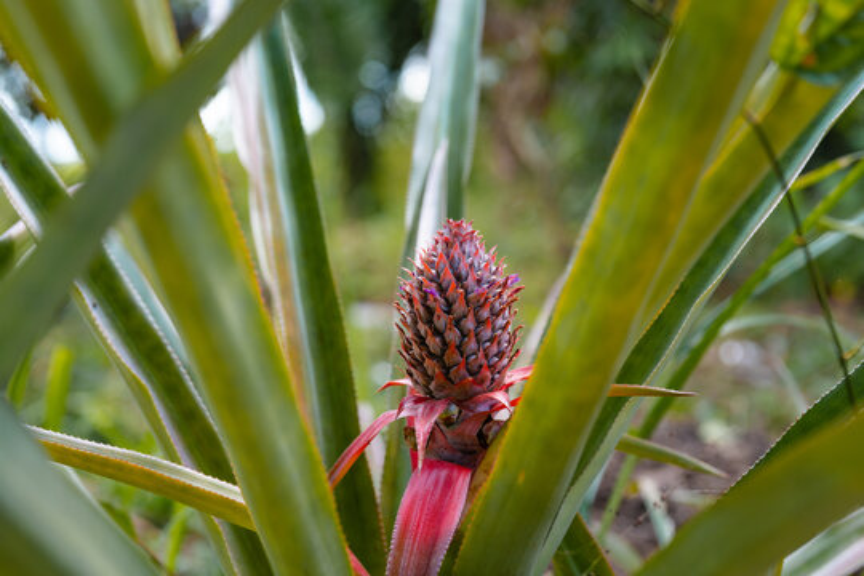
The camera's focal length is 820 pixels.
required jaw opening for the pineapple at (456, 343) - 2.4 inches.
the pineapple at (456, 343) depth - 16.9 inches.
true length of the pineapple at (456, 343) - 5.0 inches.
